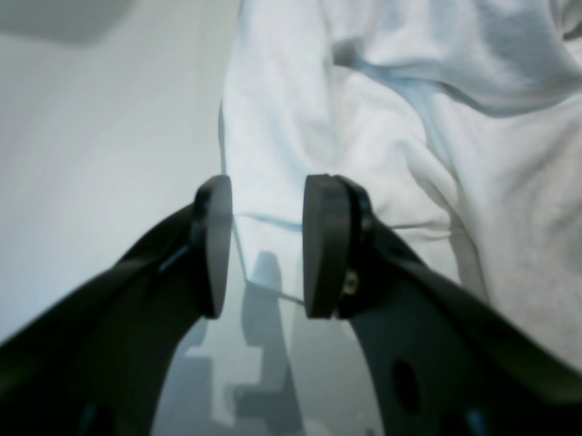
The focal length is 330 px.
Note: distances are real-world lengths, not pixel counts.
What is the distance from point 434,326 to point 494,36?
0.675ft

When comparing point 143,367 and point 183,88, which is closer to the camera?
point 143,367

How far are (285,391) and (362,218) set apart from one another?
13.1 centimetres

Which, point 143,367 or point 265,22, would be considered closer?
point 143,367

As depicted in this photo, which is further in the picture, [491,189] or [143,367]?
[491,189]

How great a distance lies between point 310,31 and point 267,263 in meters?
0.133

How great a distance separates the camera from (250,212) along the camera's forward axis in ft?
0.632

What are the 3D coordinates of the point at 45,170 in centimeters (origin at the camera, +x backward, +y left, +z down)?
(-19.5, 14.9, -2.9)

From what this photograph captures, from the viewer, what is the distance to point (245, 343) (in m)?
0.181

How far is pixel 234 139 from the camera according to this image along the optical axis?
0.638ft

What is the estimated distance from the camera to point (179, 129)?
0.203 metres

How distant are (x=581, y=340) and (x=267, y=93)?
0.737 feet

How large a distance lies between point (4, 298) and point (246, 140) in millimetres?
165

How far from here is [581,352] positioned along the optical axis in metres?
0.184

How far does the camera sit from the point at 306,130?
0.192 meters

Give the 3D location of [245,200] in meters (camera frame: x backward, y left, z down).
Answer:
(-0.193, 0.027, -0.010)

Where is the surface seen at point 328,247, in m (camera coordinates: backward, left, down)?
(-0.087, -0.010, 0.008)

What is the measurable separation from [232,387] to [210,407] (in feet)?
0.050

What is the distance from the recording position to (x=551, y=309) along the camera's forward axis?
0.188 metres

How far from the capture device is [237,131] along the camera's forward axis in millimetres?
195

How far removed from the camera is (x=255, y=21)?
0.185m
